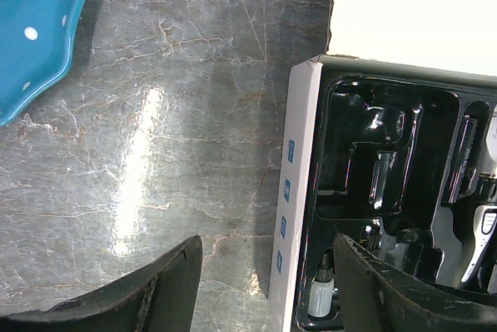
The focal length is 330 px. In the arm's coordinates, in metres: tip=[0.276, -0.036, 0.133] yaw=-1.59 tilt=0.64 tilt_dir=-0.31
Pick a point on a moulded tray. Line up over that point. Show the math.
Moulded tray: at (37, 28)
Going straight down, the gripper lands at: (238, 184)
Offset right in the picture ≈ -0.123 m
Offset up in the picture ≈ 0.108 m
Picture right, in the arm's axes = (cos(yaw), sin(yaw)) = (cos(-1.59), sin(-1.59)) = (-0.019, -1.000)
Picture up, in the arm's axes = (-sin(yaw), cos(yaw)) = (1.000, -0.019)
Move = offset right × picture right + offset up × picture up = -0.123 × (-0.019, -1.000) + 0.108 × (1.000, -0.019) = (0.110, 0.121) m
Goal = tip + move = (0.276, -0.036) + (0.110, 0.121) = (0.386, 0.085) m
Distance to move = √(0.110² + 0.121²) = 0.164 m
Lined up already (within 0.02 m)? 0.164 ≥ 0.02, so no
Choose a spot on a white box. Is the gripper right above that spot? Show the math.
White box: at (413, 39)
Going straight down, the gripper lands at: (238, 184)
Offset right in the picture ≈ 0.103 m
Offset up in the picture ≈ 0.099 m
Picture right, in the arm's axes = (cos(yaw), sin(yaw)) = (cos(-1.59), sin(-1.59)) = (-0.019, -1.000)
Picture up, in the arm's axes = (-sin(yaw), cos(yaw)) = (1.000, -0.019)
Move = offset right × picture right + offset up × picture up = 0.103 × (-0.019, -1.000) + 0.099 × (1.000, -0.019) = (0.097, -0.105) m
Goal = tip + move = (0.276, -0.036) + (0.097, -0.105) = (0.373, -0.141) m
Distance to move = √(0.097² + (-0.105)²) = 0.143 m
Lined up (within 0.02 m)? 0.143 ≥ 0.02, so no
